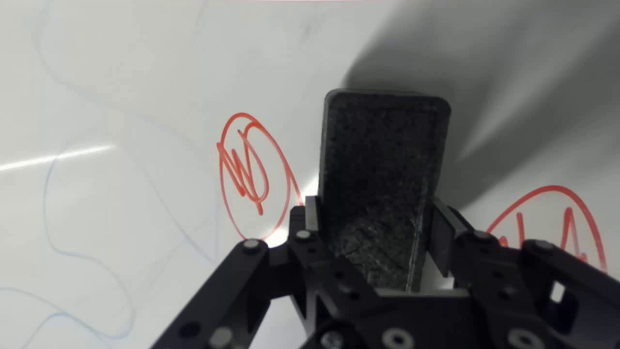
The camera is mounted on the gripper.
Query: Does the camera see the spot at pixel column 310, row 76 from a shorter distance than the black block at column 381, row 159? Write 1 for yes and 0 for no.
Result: 0
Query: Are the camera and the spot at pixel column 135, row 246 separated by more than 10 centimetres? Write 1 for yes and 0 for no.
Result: 1
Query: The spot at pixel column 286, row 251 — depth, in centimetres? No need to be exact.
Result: It's 12 centimetres away.
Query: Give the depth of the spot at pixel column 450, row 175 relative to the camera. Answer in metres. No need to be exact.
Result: The spot at pixel column 450, row 175 sits about 0.17 metres away.
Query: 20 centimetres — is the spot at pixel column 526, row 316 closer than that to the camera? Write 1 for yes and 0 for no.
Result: 1
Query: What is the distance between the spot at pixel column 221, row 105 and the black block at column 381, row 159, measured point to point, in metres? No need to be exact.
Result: roughly 0.10 metres
